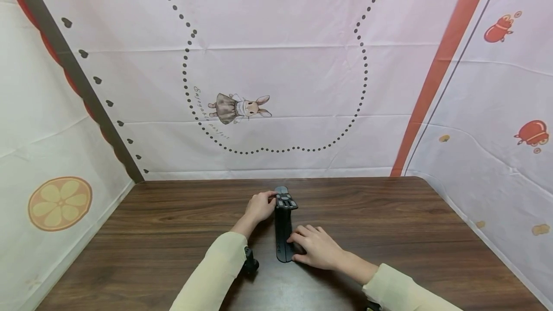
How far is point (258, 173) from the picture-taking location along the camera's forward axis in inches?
27.55

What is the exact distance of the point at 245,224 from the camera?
447mm

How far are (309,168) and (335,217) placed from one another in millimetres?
196

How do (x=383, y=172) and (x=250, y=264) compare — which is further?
(x=383, y=172)

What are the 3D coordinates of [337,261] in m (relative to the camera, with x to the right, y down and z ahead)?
(0.108, 0.225, 0.387)

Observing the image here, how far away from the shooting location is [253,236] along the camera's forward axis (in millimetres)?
534

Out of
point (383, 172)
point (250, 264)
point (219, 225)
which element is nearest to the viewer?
point (250, 264)

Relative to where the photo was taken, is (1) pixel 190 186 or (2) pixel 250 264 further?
(1) pixel 190 186

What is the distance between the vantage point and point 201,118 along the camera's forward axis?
22.79 inches

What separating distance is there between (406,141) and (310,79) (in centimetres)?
38.1

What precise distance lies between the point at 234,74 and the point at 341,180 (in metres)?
0.504

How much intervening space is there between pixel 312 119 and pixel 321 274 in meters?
0.440

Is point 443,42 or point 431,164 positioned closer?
point 443,42

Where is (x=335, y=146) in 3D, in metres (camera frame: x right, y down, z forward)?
(0.177, -0.029, 0.662)

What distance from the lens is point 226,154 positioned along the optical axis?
0.657 m

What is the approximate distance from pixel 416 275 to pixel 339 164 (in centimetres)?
36.7

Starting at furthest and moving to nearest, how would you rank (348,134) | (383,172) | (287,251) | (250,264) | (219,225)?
1. (383,172)
2. (348,134)
3. (219,225)
4. (287,251)
5. (250,264)

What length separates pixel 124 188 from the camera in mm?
642

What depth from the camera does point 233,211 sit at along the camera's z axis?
588 millimetres

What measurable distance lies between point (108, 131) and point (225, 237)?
48.0cm

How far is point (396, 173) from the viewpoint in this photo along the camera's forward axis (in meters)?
0.717

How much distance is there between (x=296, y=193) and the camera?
2.155 feet

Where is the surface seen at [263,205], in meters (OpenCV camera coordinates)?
(-0.043, 0.139, 0.507)
